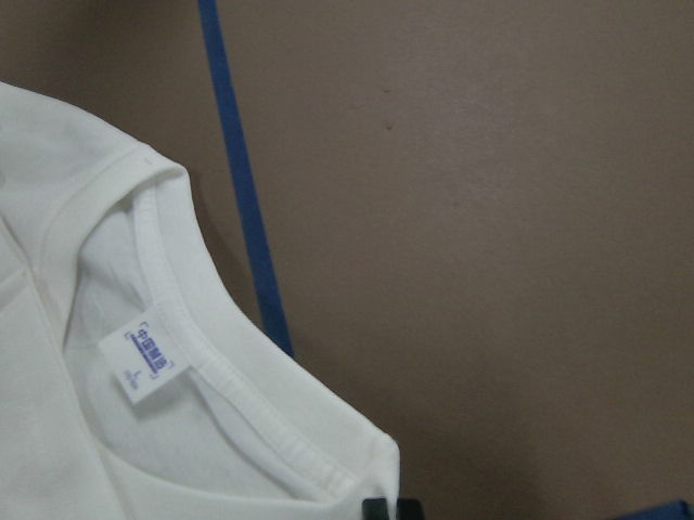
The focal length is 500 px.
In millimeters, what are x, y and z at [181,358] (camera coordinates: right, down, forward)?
(-71, 42, 212)

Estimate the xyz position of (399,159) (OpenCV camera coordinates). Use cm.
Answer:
(2.4, -4.6, 23.4)

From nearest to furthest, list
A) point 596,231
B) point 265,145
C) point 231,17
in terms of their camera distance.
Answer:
point 596,231
point 265,145
point 231,17

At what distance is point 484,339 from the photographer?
0.20 metres

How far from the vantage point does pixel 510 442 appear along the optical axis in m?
0.19

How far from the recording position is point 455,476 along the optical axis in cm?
18.6

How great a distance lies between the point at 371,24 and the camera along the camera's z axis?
262 millimetres

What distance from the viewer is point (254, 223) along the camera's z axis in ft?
0.76

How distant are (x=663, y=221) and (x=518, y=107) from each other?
8.0cm

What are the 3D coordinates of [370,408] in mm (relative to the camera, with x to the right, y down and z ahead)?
(9, 60, 198)

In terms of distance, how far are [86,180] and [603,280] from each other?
9.44 inches

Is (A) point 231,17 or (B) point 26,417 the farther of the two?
(A) point 231,17

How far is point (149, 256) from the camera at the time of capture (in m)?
0.23

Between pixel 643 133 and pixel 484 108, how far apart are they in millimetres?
70

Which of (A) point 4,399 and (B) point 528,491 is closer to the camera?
(B) point 528,491

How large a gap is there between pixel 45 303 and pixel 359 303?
0.15 meters

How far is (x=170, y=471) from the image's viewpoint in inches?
8.06

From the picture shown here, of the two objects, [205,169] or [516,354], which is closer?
[516,354]

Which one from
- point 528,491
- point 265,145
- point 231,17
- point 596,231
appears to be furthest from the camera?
point 231,17

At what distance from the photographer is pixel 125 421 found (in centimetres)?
21.5

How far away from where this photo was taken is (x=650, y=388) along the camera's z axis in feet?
0.61

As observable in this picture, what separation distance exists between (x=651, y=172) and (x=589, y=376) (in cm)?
9.4
